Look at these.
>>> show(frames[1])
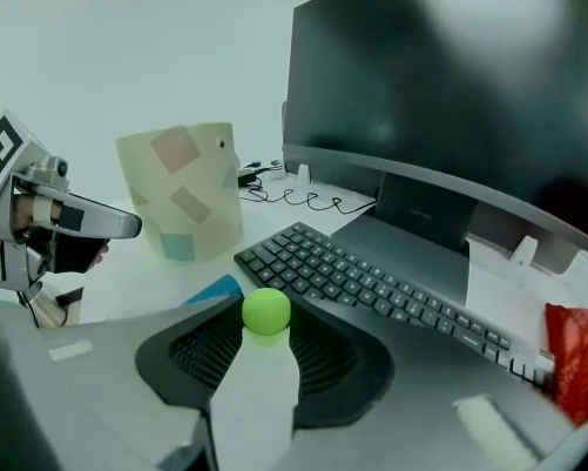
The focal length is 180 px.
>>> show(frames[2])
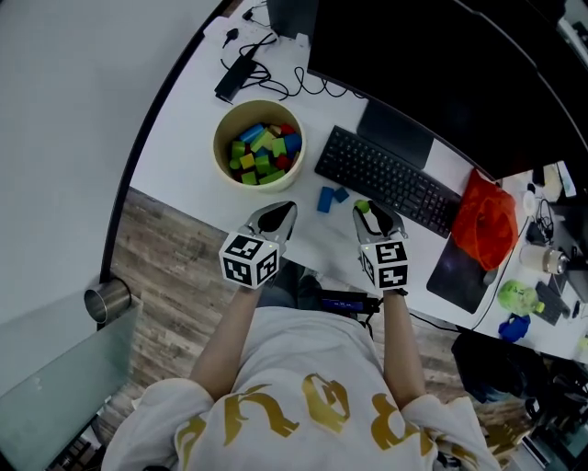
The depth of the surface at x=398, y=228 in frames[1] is 308 mm.
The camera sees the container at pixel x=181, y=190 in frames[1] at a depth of 176 mm.
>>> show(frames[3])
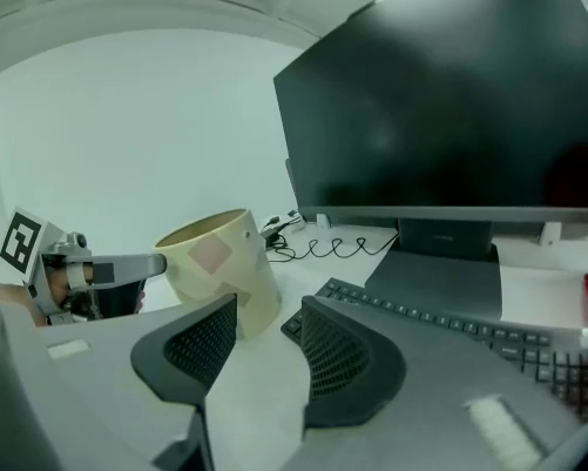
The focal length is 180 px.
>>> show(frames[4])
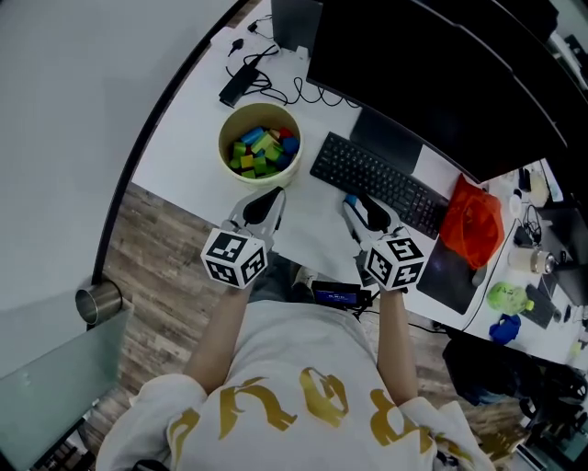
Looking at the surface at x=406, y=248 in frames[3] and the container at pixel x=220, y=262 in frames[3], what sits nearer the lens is the container at pixel x=220, y=262 in frames[3].
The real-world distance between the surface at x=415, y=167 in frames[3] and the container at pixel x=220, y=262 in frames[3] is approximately 281 mm.
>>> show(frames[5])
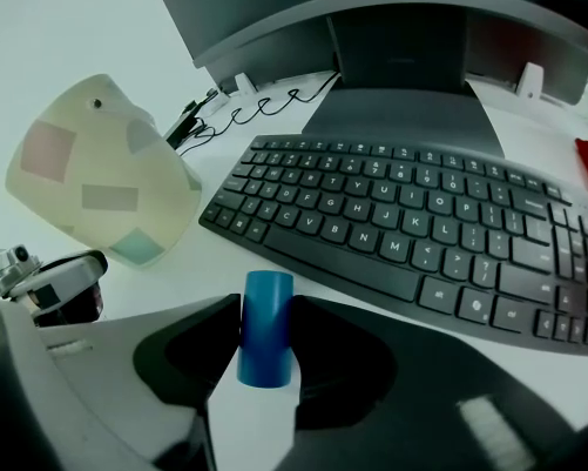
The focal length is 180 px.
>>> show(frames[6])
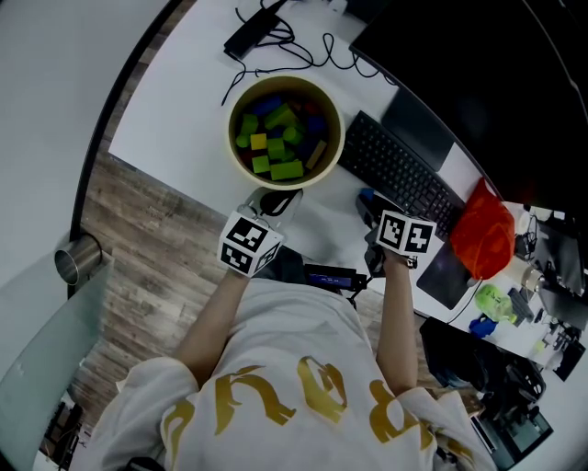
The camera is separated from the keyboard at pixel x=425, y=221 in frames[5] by 98 mm.
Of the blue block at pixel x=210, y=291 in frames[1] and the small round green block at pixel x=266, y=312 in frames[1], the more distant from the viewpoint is the blue block.
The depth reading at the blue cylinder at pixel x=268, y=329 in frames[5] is 96 mm.
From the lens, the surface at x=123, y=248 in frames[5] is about 140 mm away.
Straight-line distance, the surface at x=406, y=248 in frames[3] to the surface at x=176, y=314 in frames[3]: 387 mm.
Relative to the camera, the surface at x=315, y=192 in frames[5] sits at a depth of 132 mm.
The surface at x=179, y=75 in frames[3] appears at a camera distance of 840 mm.
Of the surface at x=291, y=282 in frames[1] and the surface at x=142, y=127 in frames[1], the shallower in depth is the surface at x=291, y=282 in frames[1].
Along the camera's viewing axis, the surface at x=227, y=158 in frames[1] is 209 mm out.
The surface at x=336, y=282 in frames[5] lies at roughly 107 mm from the camera.
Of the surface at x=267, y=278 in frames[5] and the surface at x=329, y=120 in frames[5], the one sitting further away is the surface at x=329, y=120 in frames[5].
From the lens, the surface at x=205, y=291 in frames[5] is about 140 mm away.
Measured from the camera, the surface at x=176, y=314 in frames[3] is 63 mm away.
